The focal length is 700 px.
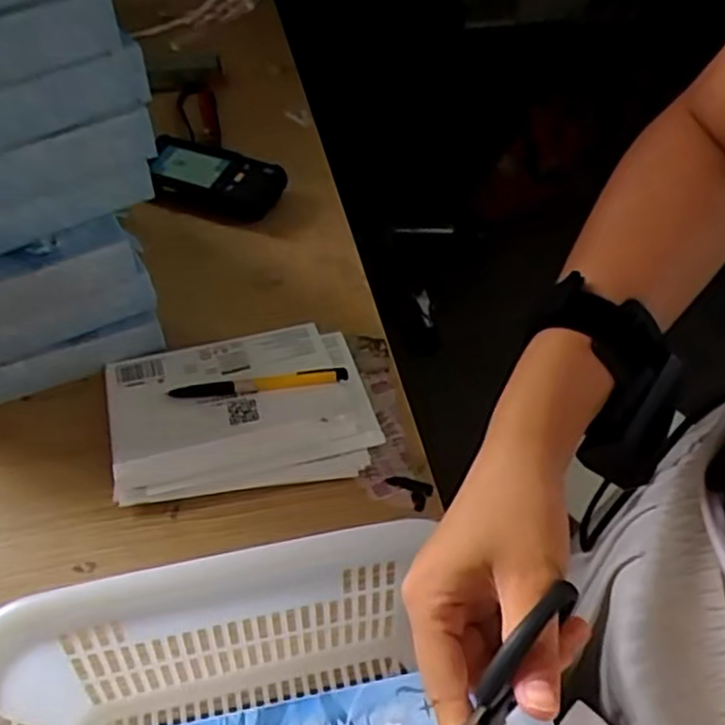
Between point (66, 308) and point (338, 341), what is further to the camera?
point (338, 341)

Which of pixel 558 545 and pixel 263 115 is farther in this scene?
pixel 263 115

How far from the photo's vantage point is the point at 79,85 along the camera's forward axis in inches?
18.20

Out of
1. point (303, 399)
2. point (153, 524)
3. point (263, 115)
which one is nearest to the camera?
point (153, 524)

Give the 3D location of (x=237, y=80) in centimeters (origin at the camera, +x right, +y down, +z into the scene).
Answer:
(-16.4, -36.9, 91.9)

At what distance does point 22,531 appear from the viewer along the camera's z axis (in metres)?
0.494

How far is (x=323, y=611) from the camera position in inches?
16.27

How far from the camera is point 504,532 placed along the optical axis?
275 mm

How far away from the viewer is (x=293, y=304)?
0.648 m

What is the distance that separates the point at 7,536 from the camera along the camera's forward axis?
491mm

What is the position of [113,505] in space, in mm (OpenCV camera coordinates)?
(-179, 103, 505)

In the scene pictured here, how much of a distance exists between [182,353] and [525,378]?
0.361 metres

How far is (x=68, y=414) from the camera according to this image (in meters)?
0.563

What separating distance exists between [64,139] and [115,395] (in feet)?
0.640

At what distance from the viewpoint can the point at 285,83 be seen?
3.138ft

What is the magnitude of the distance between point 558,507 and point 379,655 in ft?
0.701

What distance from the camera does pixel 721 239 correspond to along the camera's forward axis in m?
0.343

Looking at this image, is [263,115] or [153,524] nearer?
[153,524]

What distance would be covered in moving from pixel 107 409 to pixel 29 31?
0.271 metres

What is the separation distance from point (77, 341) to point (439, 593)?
0.398m

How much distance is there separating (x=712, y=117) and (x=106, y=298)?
43.3cm

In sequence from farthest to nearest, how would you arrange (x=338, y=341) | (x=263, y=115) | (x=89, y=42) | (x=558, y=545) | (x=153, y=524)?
(x=263, y=115), (x=338, y=341), (x=153, y=524), (x=89, y=42), (x=558, y=545)

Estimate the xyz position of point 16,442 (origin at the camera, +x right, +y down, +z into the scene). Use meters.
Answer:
(-0.266, 0.062, 0.541)
